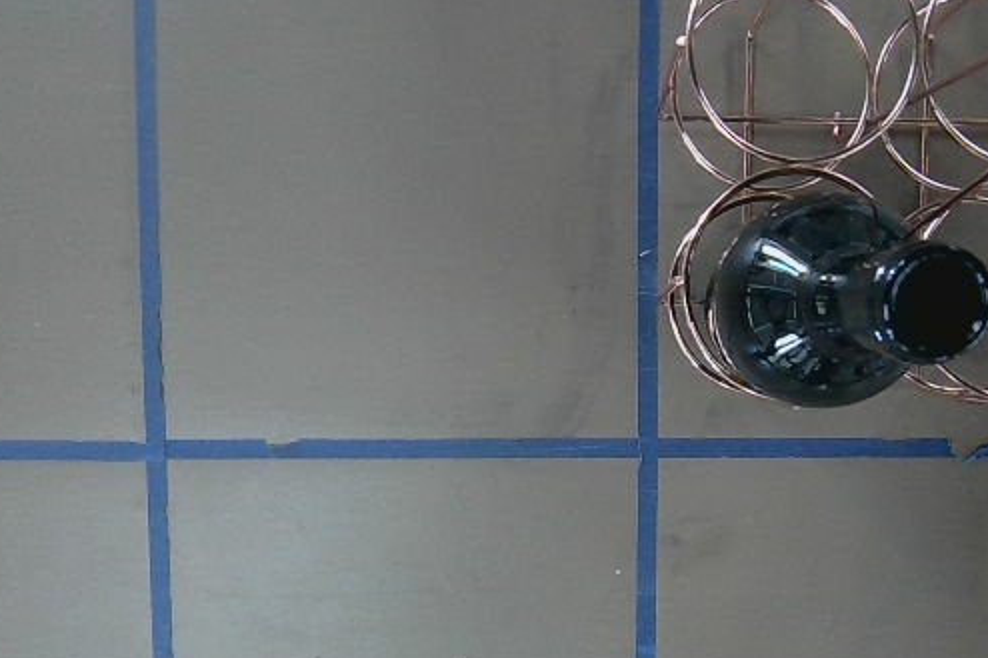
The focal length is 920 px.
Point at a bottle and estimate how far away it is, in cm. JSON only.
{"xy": [825, 299], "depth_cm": 27.1}
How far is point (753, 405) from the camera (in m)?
0.46
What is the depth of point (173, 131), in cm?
44.7
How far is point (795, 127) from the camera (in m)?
0.45
